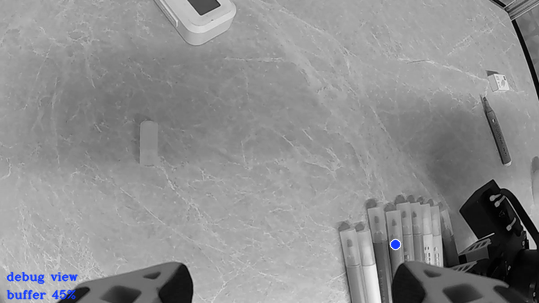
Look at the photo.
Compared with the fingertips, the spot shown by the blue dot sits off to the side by 12.3 centimeters to the right.
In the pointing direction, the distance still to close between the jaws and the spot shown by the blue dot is 12.5 centimeters.
